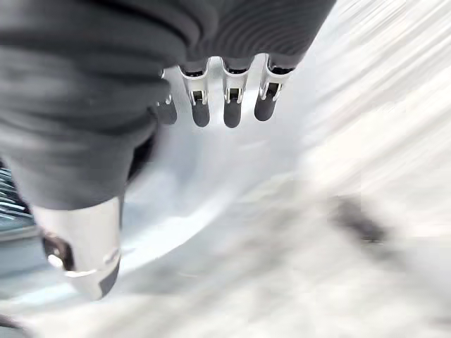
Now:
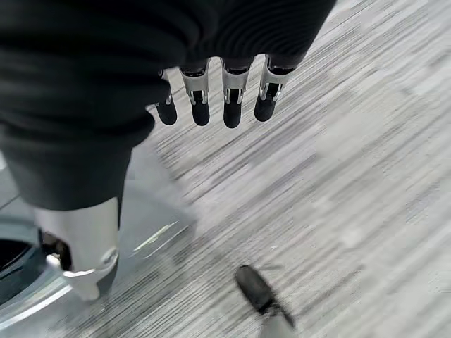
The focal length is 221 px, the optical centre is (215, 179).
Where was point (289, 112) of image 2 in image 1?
[436, 33]
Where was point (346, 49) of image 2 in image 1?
out of view
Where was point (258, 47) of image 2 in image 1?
on the gripper
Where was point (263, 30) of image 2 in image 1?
on the gripper
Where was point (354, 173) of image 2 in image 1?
out of view
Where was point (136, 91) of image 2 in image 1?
on the gripper
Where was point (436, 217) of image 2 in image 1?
out of view
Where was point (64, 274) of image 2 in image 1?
on the gripper
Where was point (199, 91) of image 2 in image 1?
on the gripper
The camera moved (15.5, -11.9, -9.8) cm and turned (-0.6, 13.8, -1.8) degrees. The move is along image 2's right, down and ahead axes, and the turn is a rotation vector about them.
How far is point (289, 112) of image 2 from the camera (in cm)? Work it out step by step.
In image 1: (436, 33)
Lens distortion: too large to triangulate
Depth ≈ 70.8 cm
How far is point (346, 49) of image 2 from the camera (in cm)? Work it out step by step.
In image 1: out of view, so can't triangulate
Depth ≈ 74.8 cm
